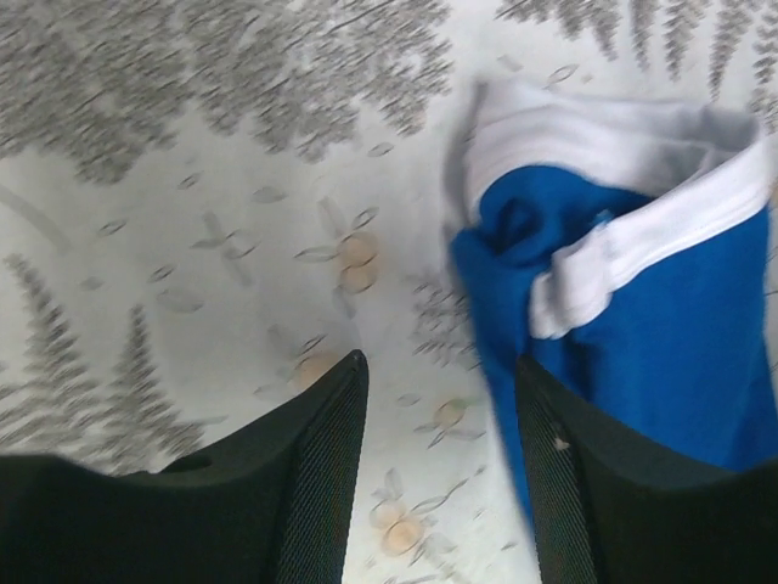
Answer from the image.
How far should the end effector advance along its axis to be level with the blue fabric at pixel (664,361) (inches)? -> 0.4 inches
How far should the end effector advance along its axis to be level with the white waistband at pixel (677,151) (inches)? -> 2.1 inches
left or right for the white waistband at pixel (677,151) -> Right
So is the blue fabric at pixel (664,361) left of the fingers, or right of them? -> Right
